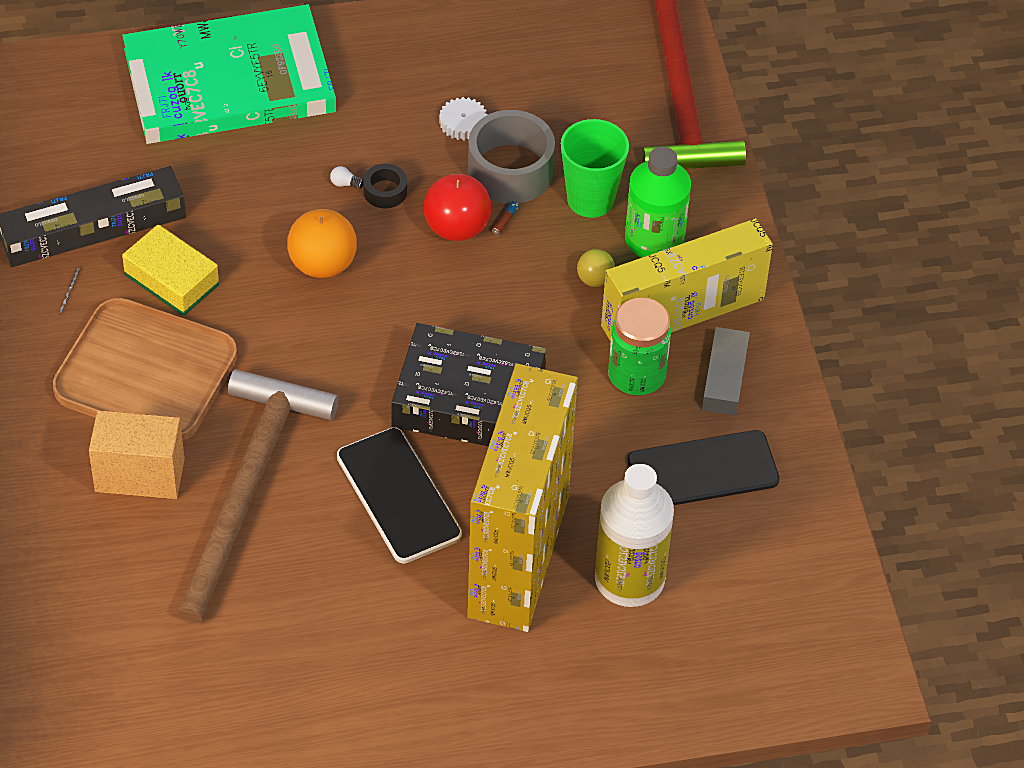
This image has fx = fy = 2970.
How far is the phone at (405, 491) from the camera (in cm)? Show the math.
Real span: about 7.3 cm
Endpoints: (368, 513), (429, 477)
Span in pixels = sqrt((429 - 368)^2 + (513 - 477)^2) = 71 px
Distance = focal length * real span / span in pixels = 2970 * 7.3 / 71 = 305.4 cm
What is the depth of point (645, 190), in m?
3.093
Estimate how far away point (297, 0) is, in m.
4.417
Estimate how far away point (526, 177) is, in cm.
317.6
